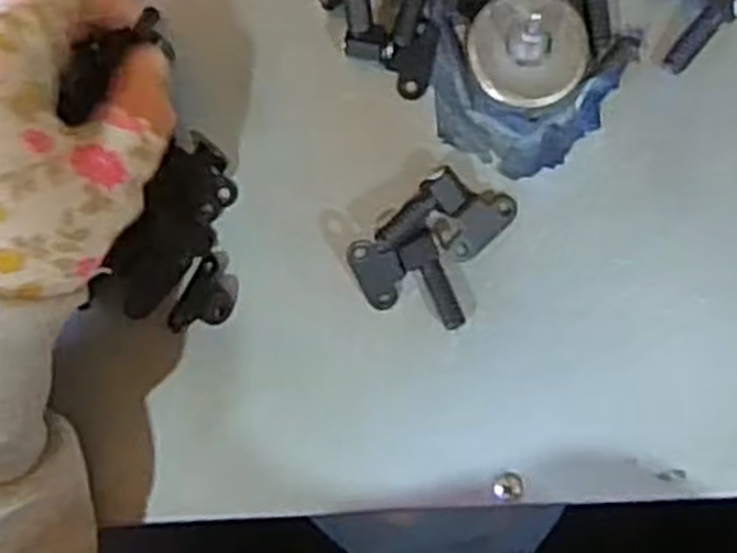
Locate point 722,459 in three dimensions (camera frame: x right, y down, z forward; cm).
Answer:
(12.2, 6.3, 32.8)

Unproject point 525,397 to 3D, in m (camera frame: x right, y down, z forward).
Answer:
(0.055, 0.042, 0.336)

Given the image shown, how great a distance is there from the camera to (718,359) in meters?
0.331

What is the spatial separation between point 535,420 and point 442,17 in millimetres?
145

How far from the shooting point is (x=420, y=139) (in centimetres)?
34.0

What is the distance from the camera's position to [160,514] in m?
0.344

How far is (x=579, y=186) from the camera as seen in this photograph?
0.333m

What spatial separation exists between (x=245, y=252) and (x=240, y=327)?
0.026m

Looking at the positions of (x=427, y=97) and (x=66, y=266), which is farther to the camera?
(x=427, y=97)

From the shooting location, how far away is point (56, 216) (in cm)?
27.8

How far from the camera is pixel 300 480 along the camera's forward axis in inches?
13.33

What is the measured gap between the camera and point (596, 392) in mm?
335

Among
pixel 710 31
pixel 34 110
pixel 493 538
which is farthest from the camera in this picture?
pixel 493 538

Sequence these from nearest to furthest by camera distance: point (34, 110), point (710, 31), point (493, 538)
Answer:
1. point (34, 110)
2. point (710, 31)
3. point (493, 538)

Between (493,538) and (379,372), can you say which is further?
(493,538)

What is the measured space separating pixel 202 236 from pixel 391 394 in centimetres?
8.7

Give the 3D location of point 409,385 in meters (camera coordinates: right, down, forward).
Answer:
(0.014, 0.038, 0.337)

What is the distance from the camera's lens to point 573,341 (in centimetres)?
33.6

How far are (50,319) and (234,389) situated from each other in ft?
0.244

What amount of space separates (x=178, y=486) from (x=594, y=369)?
0.497 feet

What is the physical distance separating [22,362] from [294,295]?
0.096 metres

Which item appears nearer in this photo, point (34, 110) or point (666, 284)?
point (34, 110)

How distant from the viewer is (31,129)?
27.3 cm
